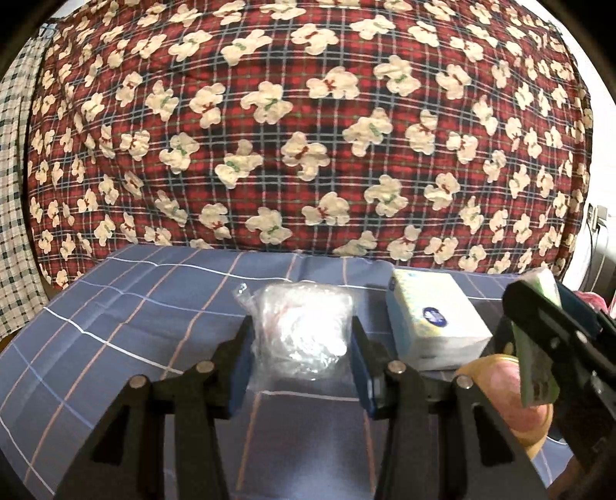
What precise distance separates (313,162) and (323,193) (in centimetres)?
5.2

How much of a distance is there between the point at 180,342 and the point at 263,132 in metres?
0.300

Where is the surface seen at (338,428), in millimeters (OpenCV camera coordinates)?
(29, 127, 147)

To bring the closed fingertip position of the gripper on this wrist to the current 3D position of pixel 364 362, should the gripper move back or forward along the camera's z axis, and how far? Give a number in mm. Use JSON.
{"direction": "back", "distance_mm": 47}

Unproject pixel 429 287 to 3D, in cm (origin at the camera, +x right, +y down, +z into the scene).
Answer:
(14.7, 2.8, 24.1)

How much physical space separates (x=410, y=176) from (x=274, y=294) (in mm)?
333

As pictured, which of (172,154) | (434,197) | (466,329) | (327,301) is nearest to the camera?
(327,301)

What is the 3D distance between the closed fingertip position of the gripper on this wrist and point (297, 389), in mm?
87

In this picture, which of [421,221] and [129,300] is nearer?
[129,300]

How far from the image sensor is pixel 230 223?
393 mm

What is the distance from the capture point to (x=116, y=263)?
13.36 inches

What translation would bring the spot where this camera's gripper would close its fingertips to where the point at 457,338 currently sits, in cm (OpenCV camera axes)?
(14.5, 3.5, 4.4)

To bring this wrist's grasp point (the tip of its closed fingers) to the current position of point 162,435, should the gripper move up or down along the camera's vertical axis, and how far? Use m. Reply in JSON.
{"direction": "down", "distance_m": 0.025}

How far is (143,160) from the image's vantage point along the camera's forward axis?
1.063 feet

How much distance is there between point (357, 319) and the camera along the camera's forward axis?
0.115m

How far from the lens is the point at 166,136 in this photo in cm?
30.8

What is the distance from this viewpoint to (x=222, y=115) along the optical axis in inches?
11.57

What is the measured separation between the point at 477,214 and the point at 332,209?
0.308m

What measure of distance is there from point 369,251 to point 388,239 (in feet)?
0.137

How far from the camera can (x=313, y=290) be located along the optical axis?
12.2cm

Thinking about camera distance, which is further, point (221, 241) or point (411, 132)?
point (221, 241)

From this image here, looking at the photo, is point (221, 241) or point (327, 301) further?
point (221, 241)

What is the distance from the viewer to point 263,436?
0.137 metres

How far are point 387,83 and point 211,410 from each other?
0.411 m

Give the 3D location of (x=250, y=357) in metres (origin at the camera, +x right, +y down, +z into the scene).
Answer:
(-0.023, 0.042, 0.098)

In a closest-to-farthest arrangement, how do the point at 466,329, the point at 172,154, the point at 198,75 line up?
1. the point at 466,329
2. the point at 198,75
3. the point at 172,154

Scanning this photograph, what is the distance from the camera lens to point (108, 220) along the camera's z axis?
1.368 ft
